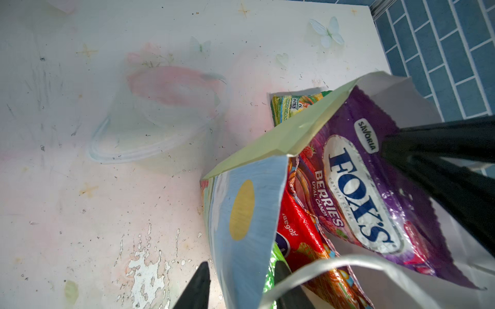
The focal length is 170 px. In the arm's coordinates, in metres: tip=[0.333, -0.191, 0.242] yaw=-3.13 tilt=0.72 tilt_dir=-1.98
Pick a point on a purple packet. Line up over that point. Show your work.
Purple packet: pixel (368, 205)
Spot straight below the gripper: (241, 263)
Gap right in the picture ≈ 0.071 m
Gap up in the picture ≈ 0.028 m
Picture right, in the arm's axes = (cos(yaw), sin(yaw)) = (cos(-3.13), sin(-3.13)) = (-1.000, -0.012)
Picture up, in the arm's axes = (-sin(yaw), cos(yaw)) = (0.012, -1.000)
Move = gap right × picture right + gap up × picture up = 0.071 × (-1.000, -0.012) + 0.028 × (0.012, -1.000) = (-0.071, -0.029) m
Target = tip + move = (0.333, -0.191) + (-0.071, -0.029) = (0.262, -0.220) m
Length of the move = √((-0.071)² + (-0.029)²) = 0.077 m
Lined up before the move (within 0.02 m)? 0.077 ≥ 0.02, so no
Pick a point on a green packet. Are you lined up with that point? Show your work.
Green packet: pixel (287, 105)
Spot straight below the gripper: (241, 263)
Gap right in the picture ≈ 0.161 m
Gap up in the picture ≈ 0.203 m
Picture right, in the arm's axes = (cos(yaw), sin(yaw)) = (cos(-3.13), sin(-3.13)) = (-1.000, -0.012)
Picture up, in the arm's axes = (-sin(yaw), cos(yaw)) = (0.012, -1.000)
Move = gap right × picture right + gap up × picture up = 0.161 × (-1.000, -0.012) + 0.203 × (0.012, -1.000) = (-0.159, -0.205) m
Target = tip + move = (0.333, -0.191) + (-0.159, -0.205) = (0.174, -0.396) m
Length of the move = √((-0.159)² + (-0.205)²) = 0.259 m
Lined up (within 0.02 m)? 0.259 ≥ 0.02, so no
